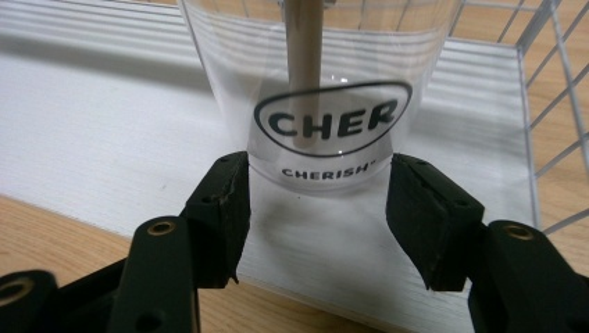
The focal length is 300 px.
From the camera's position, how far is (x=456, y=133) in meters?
0.133

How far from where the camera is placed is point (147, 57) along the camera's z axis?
0.588 feet

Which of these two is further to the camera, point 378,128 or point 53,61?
point 53,61

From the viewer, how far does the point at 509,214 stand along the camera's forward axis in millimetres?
112

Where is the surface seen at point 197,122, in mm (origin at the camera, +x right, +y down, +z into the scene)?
(-47, -21, 148)

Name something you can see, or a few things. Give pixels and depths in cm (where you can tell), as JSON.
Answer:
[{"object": "pale stick", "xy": [303, 63], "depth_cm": 6.8}, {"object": "clear glass", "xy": [229, 89]}]

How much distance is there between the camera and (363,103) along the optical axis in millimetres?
85

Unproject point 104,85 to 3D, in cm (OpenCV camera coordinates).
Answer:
(-10.6, -4.6, 16.9)

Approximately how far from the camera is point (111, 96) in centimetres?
16.3

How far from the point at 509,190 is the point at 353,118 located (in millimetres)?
75

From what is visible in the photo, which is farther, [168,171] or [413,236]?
[168,171]

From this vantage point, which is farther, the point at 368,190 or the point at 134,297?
the point at 368,190

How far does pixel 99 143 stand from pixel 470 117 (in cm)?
17.6

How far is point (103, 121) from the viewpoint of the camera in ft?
0.503

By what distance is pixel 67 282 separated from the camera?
0.127 metres

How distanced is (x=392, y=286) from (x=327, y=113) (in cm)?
6.2

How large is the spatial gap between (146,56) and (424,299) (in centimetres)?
18.9

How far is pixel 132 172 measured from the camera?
0.442ft
